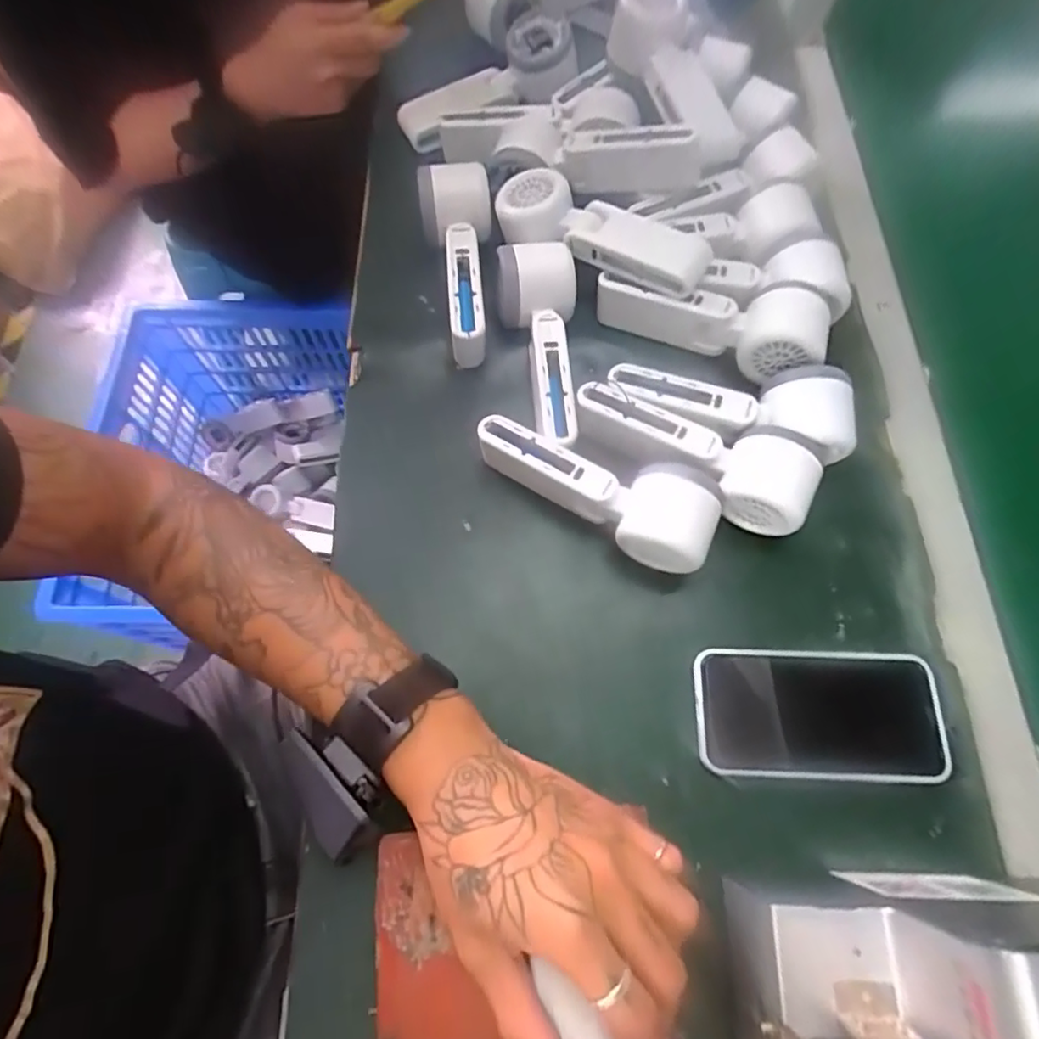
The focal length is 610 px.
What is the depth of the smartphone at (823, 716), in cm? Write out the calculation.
Edges: (695, 716), (945, 724)
Actual size across the view ≈ 15.4 cm
Size in the image = √((945 - 695)² + (724 - 716)²) = 250 px
Distance = focal length × actual size / size in the image = 610 × 15.4 / 250 = 37.6 cm
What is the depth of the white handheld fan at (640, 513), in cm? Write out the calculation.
Edges: (479, 448), (721, 514)
Actual size across the view ≈ 16.4 cm
Size in the image = √((721 - 479)² + (514 - 448)²) = 251 px
Distance = focal length × actual size / size in the image = 610 × 16.4 / 251 = 39.9 cm
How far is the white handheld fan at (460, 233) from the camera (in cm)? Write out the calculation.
Edges: (449, 163), (469, 369)
Actual size across the view ≈ 15.8 cm
Size in the image = √((469 - 449)² + (369 - 163)²) = 207 px
Distance = focal length × actual size / size in the image = 610 × 15.8 / 207 = 46.6 cm
